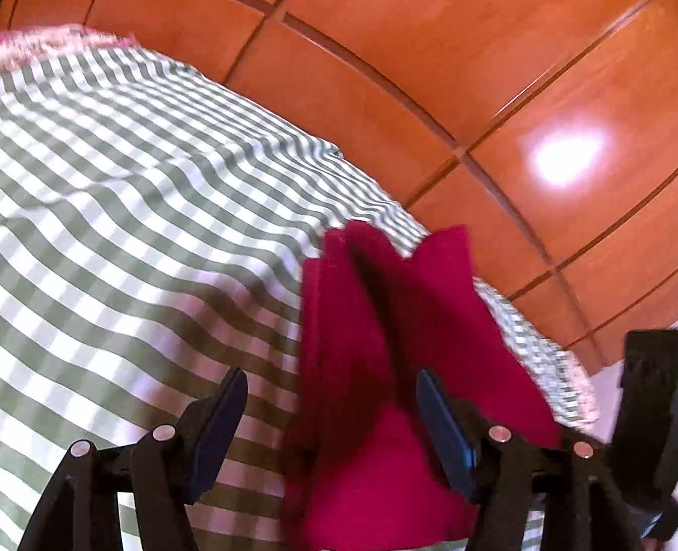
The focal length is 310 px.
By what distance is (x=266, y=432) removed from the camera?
0.160m

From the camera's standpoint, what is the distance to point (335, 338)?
0.195 metres

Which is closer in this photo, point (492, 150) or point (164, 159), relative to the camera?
point (164, 159)

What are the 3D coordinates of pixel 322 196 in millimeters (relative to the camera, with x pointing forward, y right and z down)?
(345, -18, -90)

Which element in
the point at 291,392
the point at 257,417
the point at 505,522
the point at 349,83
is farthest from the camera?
the point at 349,83

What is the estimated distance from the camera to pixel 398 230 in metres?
0.430

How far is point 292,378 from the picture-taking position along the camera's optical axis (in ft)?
0.646

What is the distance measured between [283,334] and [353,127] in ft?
1.312

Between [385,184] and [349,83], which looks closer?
[349,83]

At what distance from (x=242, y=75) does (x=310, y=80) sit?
0.117 metres

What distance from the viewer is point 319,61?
1.337 ft

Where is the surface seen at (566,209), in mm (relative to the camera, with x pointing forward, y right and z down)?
(512, 473, -146)

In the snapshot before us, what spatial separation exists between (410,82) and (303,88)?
171mm

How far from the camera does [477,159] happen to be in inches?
19.18

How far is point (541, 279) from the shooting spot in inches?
25.55

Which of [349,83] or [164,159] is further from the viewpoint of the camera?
[349,83]

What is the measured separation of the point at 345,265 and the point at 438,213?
15.92 inches

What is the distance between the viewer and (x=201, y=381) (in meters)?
0.153

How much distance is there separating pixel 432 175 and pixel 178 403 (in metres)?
0.524

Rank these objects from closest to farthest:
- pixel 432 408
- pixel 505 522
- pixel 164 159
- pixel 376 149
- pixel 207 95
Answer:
pixel 505 522
pixel 432 408
pixel 164 159
pixel 207 95
pixel 376 149

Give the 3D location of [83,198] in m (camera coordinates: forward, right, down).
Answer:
(0.153, -0.171, -0.056)

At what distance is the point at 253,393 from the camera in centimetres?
17.1

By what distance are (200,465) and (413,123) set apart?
52.6 centimetres
